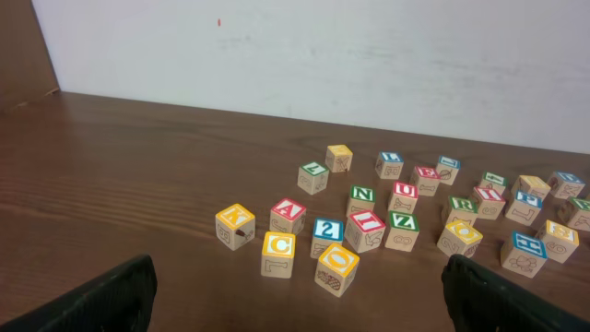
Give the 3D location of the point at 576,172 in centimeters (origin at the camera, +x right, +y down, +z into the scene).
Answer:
(50.0, 1.2, 53.0)

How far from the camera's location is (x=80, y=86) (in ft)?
2.06

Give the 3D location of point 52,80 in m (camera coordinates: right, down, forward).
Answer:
(-0.509, -0.178, 0.614)

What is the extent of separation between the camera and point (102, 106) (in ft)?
1.92

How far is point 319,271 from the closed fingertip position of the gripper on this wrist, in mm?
192

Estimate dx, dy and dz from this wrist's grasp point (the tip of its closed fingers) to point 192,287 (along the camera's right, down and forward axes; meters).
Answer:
(-0.094, 0.075, 0.173)

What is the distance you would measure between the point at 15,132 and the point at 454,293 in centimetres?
63.0

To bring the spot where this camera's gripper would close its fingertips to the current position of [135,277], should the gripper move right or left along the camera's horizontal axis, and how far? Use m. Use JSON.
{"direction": "left", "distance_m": 0.047}

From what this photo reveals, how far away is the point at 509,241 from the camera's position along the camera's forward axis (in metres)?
0.33

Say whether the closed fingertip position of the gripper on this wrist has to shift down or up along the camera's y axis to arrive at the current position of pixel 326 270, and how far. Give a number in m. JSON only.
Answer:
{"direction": "down", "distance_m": 0.060}

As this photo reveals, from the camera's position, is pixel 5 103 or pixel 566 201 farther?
pixel 5 103

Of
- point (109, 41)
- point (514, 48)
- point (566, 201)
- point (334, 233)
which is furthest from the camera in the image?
point (109, 41)

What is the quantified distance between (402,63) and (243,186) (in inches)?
14.67

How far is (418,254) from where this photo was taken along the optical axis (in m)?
0.33

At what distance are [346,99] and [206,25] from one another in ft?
0.96

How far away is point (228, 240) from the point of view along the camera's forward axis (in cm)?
30.7

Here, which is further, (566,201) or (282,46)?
(282,46)

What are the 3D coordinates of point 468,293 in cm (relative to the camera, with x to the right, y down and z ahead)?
(4.5, 3.3, 7.7)

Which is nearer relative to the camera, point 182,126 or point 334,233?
point 334,233

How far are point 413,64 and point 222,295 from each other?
50.0 centimetres

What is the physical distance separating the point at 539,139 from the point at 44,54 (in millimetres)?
1011

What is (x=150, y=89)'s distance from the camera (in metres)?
0.62

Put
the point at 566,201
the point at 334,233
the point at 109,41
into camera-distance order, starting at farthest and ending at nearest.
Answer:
the point at 109,41, the point at 566,201, the point at 334,233

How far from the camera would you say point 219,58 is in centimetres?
57.2

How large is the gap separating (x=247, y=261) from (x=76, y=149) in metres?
0.34

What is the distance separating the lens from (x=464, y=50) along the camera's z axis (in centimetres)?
52.9

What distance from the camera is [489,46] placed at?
1.712 ft
